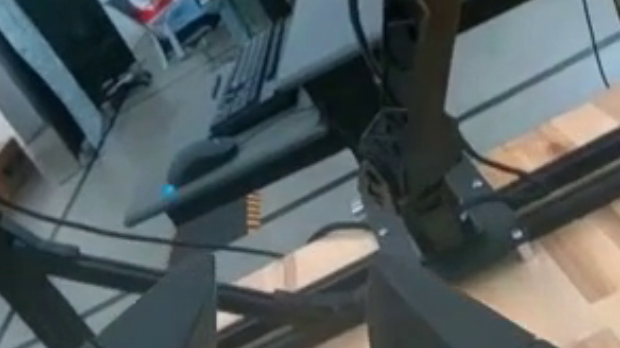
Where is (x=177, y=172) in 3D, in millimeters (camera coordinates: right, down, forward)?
(-205, -2, 1041)

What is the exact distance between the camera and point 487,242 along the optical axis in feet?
2.09

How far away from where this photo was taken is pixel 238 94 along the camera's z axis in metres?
1.17

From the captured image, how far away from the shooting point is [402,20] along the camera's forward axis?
45.3 centimetres

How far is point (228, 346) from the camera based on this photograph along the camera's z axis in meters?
0.71

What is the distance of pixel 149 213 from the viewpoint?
1.02 meters

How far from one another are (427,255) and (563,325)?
14.2 cm

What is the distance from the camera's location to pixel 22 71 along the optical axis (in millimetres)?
5407

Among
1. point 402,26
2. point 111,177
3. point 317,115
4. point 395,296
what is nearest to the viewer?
point 395,296

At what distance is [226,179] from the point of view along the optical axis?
0.99 meters

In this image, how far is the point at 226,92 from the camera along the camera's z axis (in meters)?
1.25

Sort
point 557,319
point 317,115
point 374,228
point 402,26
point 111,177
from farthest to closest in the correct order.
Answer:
point 111,177
point 317,115
point 374,228
point 557,319
point 402,26

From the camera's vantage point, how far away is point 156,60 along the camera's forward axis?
18.694ft

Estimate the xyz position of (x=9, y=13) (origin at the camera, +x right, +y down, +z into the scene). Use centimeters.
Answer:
(-243.5, -129.9, 531.1)

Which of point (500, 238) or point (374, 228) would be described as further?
point (374, 228)

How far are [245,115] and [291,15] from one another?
29.0cm

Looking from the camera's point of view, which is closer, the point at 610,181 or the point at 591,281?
the point at 591,281

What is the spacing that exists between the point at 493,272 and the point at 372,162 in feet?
0.49

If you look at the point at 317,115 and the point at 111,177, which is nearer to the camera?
the point at 317,115

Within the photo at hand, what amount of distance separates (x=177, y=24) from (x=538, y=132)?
443.1 centimetres

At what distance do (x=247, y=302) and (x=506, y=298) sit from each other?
0.23 meters

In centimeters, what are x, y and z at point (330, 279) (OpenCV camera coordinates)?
(1.8, 10.8, 72.0)

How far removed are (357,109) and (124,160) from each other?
12.681ft
